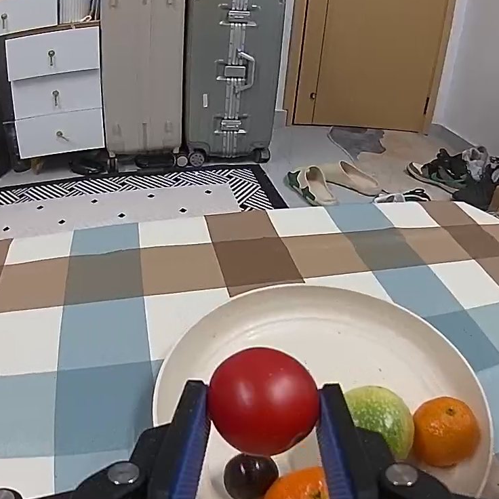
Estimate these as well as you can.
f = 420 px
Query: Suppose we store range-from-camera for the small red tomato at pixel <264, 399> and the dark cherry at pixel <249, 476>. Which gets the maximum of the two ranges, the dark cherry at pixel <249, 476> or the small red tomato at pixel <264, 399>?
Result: the dark cherry
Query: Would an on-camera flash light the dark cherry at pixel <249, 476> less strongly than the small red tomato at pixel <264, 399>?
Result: yes
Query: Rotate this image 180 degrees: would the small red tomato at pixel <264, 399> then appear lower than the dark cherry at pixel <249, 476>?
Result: yes
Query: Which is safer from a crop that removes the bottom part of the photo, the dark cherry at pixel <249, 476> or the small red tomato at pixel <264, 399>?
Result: the small red tomato
